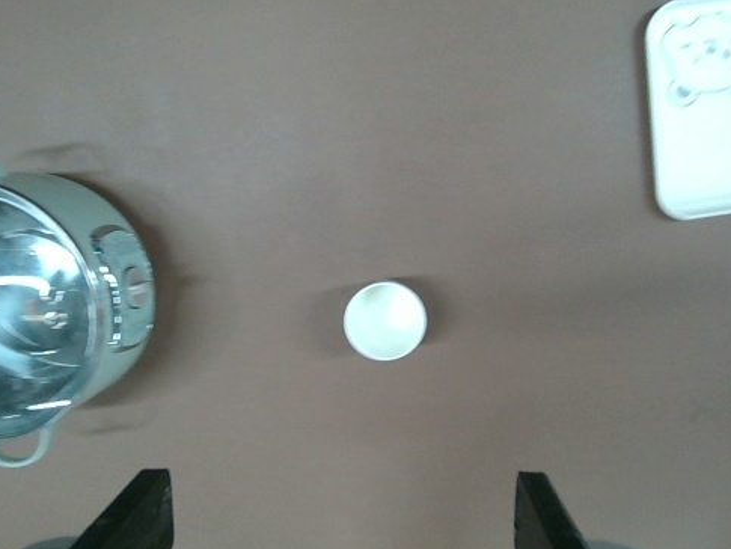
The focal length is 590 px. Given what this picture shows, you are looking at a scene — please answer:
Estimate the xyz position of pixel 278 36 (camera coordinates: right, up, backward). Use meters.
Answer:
(-0.090, 0.245, -0.608)

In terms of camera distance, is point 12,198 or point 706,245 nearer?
point 12,198

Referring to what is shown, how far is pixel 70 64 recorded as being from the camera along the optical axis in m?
0.620

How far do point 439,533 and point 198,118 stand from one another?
21.37 inches

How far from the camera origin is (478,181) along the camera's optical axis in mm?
621

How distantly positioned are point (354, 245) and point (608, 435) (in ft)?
1.183

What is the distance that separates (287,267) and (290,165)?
4.35 inches

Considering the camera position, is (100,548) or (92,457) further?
(92,457)

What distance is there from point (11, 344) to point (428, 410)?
429 millimetres

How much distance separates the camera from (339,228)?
635 mm

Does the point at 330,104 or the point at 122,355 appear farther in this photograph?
the point at 330,104

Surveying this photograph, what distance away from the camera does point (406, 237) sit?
0.633 m

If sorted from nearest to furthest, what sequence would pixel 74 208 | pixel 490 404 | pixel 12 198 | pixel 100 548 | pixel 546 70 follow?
pixel 100 548
pixel 12 198
pixel 74 208
pixel 546 70
pixel 490 404

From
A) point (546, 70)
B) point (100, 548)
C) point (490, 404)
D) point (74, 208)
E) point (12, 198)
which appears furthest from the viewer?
point (490, 404)

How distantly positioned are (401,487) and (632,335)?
0.314m

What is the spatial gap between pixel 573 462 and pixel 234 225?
18.42 inches

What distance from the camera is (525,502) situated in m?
0.138

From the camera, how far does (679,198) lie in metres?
0.610

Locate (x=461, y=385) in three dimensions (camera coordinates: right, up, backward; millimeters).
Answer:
(109, -125, -655)

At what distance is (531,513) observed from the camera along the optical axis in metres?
0.132

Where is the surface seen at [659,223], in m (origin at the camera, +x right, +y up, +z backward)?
(0.317, 0.054, -0.619)

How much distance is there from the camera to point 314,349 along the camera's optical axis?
0.656 m

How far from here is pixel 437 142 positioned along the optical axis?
2.024 ft
